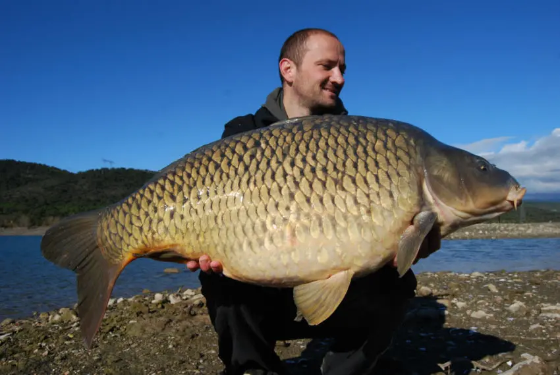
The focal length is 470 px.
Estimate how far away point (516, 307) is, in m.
3.44
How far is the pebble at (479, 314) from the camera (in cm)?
332.8
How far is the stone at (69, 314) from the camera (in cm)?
375.4
